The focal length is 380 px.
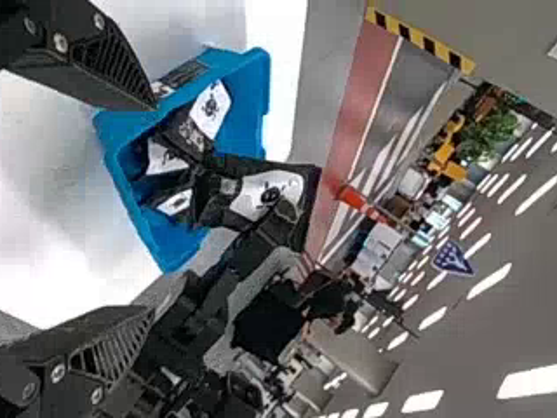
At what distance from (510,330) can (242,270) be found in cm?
492.2

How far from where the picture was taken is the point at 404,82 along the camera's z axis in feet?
14.478

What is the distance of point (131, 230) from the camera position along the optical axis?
1.932 ft

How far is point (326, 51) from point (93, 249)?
7.644 ft

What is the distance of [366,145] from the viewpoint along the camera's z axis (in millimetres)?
4786

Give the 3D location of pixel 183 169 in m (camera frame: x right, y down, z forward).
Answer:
(-0.132, -0.055, 0.531)

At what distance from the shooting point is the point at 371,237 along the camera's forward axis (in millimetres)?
8283

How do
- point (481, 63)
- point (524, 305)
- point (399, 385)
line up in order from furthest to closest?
1. point (399, 385)
2. point (524, 305)
3. point (481, 63)

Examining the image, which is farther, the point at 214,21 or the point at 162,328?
the point at 214,21

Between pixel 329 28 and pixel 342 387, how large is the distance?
762.7 cm

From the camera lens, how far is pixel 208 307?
33.9cm

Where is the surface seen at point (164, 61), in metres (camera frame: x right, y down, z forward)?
(-0.132, -0.171, 0.439)

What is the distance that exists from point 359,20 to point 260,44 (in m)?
2.362

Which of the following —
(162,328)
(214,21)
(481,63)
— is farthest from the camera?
(481,63)

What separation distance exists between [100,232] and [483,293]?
19.990ft

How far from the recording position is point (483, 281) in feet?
19.157

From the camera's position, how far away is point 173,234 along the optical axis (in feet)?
2.032

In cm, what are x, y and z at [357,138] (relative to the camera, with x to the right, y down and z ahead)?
(90.7, -80.7, 428.3)

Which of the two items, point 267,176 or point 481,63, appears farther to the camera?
point 481,63

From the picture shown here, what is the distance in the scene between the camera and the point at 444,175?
944.6 cm

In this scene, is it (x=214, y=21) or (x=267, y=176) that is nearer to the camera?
(x=267, y=176)

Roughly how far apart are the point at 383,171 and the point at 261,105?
6.457 m

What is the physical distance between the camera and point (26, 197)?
404mm
